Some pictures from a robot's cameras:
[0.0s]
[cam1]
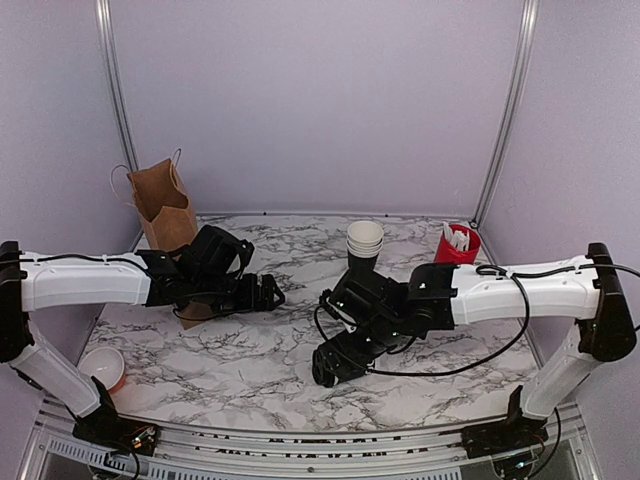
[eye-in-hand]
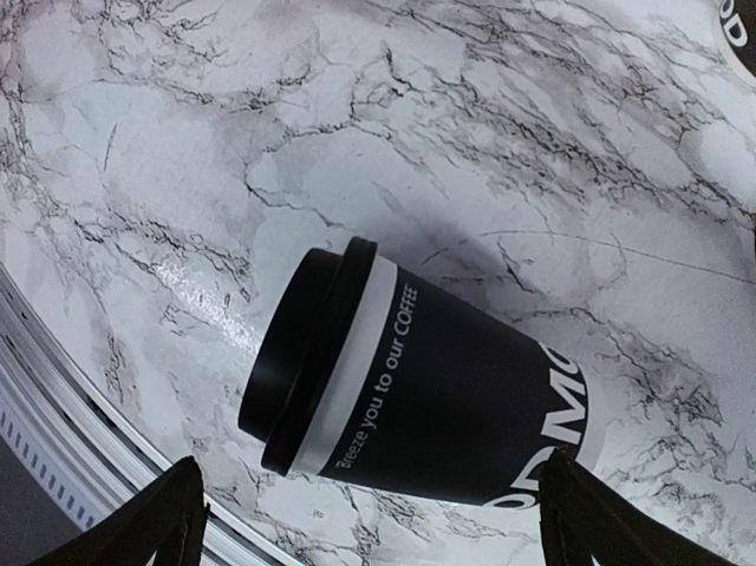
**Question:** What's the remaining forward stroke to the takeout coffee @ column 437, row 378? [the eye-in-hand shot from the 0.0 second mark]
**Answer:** 0.9 inches

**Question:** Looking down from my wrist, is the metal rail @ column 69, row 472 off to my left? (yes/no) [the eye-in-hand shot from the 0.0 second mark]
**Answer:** yes

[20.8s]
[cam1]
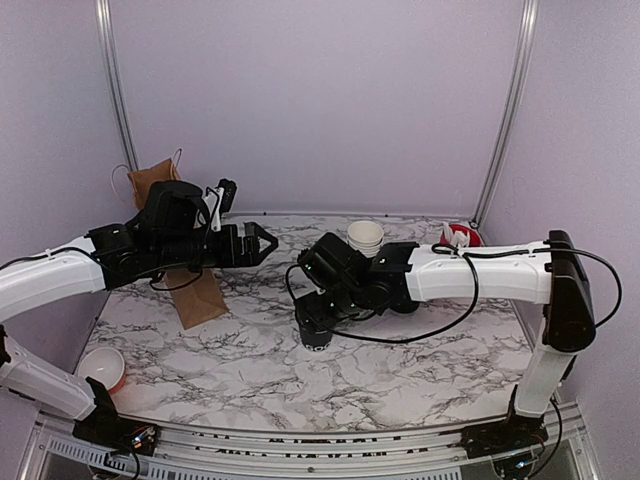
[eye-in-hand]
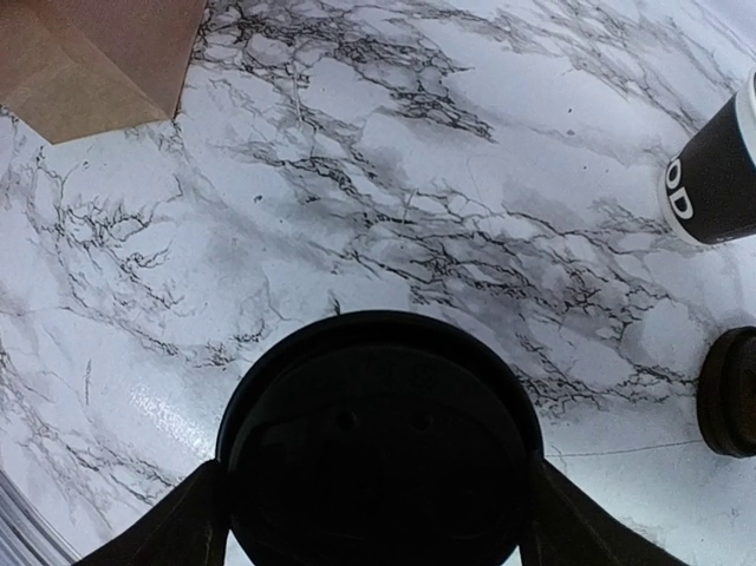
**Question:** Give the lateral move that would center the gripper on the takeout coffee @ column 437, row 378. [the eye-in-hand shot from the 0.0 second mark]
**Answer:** right: 0.7 inches

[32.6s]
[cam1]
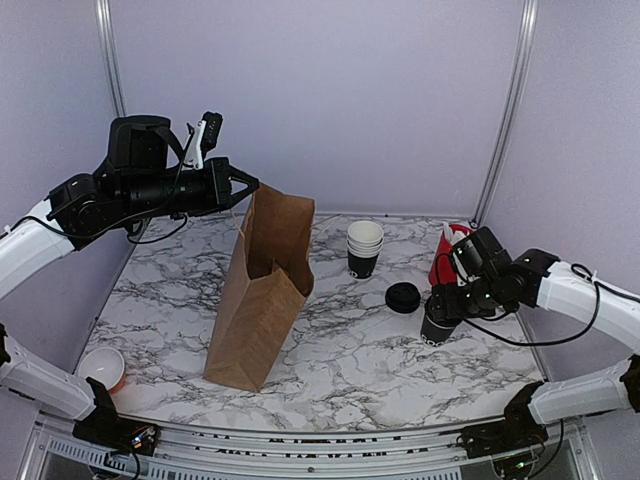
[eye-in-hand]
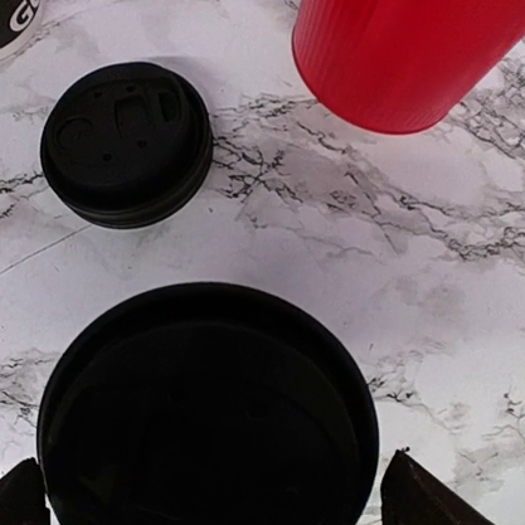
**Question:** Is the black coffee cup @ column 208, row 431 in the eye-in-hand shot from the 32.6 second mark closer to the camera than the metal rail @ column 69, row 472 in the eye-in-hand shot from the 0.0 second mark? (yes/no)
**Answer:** yes

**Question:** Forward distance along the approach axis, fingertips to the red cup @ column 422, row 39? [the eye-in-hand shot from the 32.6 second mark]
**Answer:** 3.8 inches

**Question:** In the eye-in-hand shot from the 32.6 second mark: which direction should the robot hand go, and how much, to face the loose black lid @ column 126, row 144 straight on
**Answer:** left: 1.5 inches; up: 2.1 inches

